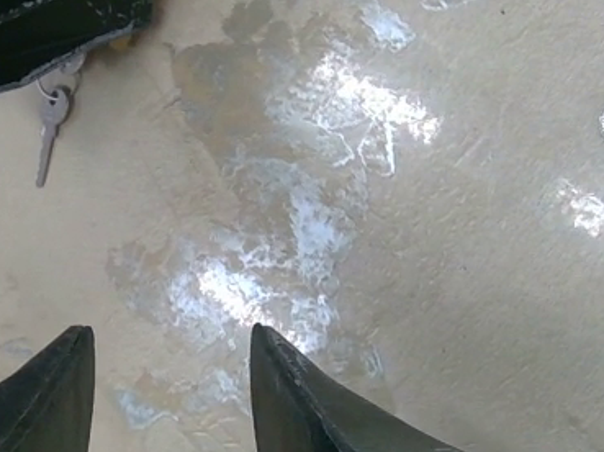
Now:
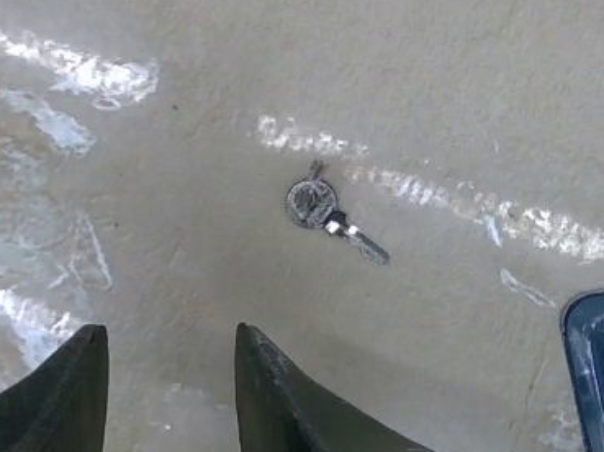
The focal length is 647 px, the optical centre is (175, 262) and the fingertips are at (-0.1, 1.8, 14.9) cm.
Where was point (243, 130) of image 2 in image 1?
[571, 39]
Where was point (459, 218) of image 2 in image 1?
out of view
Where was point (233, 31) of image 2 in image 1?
out of view
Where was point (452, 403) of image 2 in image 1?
out of view
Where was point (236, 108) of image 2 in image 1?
[569, 18]
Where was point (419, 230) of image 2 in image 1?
out of view
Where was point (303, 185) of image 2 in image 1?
out of view
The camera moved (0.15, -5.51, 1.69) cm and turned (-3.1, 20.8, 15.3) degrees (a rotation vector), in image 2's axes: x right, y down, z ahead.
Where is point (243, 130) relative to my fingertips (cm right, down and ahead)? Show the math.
Match in image 1: (571, 39)
Lens distortion: small
Without the rotation = (571, 39) rotated by (3.1, -20.8, -15.3) degrees = (238, -30)
Disparity in y = -30 − 130 = -160 px
Pixels from centre = -30 − 262 = -292 px
Depth = (focal length × move down − pixels from centre × move ahead) ÷ disparity = (647 × (-5.51) − (-292) × 1.69) ÷ (-160) = (-3564.97 − (-493.48)) ÷ (-160) = -3071.49 ÷ (-160) = 19.2 cm
Right of the camera = (x − centre x) × depth ÷ focal length = (243 − 175) × 19.2 ÷ 647 = 2.0 cm
Down from the camera = (y − centre y) × depth ÷ focal length = (130 − 262) × 19.2 ÷ 647 = -3.9 cm
From the fingertips = (right, down, depth) − fingertips = (2.0, -3.9, 19.2) − (-0.1, 1.8, 14.9) = (2.1, -5.7, 4.3) cm
Is that point where the fingertips would close? no
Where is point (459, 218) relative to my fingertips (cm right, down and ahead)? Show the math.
Match in image 1: out of view, so can't triangulate
Depth by eye ≈ 18.0 cm
Right of the camera = (x − centre x) × depth ÷ focal length = (459 − 175) × 18.0 ÷ 647 = 7.9 cm
Down from the camera = (y − centre y) × depth ÷ focal length = (218 − 262) × 18.0 ÷ 647 = -1.2 cm
From the fingertips = (right, down, depth) − fingertips = (7.9, -1.2, 18.0) − (-0.1, 1.8, 14.9) = (8.0, -3.0, 3.1) cm
Is that point where the fingertips would close? no
